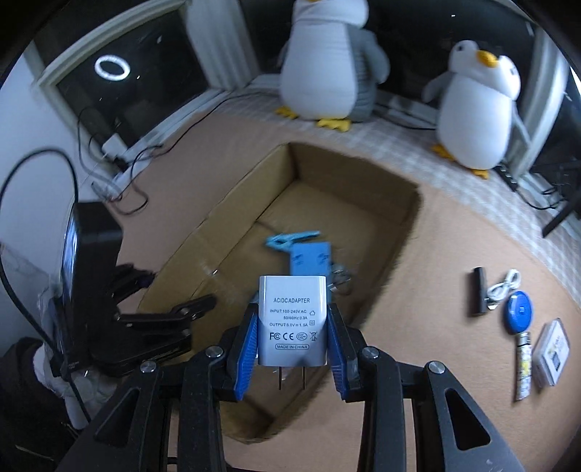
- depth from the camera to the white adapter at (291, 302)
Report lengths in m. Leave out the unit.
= 0.108
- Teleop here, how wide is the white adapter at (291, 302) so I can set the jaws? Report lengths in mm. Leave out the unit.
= 32
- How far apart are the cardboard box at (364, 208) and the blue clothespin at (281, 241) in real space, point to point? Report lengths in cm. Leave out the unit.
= 10.4
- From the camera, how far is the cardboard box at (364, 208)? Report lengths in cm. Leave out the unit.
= 25.1
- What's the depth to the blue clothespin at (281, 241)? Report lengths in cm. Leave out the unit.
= 24.3
